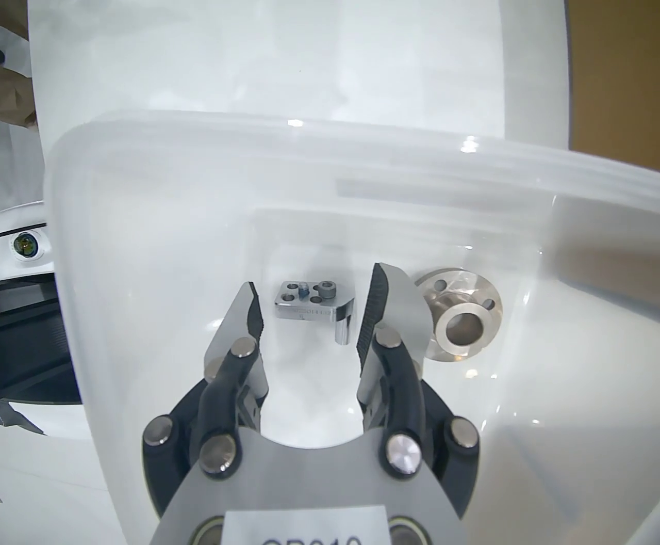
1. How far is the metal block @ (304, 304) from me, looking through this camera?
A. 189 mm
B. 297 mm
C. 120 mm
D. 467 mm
C
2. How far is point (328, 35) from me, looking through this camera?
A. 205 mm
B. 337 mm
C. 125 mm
C
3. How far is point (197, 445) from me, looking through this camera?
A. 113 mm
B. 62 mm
B
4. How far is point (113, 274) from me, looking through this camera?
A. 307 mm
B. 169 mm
B
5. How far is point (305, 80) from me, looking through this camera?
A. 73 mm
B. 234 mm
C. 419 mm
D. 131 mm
D
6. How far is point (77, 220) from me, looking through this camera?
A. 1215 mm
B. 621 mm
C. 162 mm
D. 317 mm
C
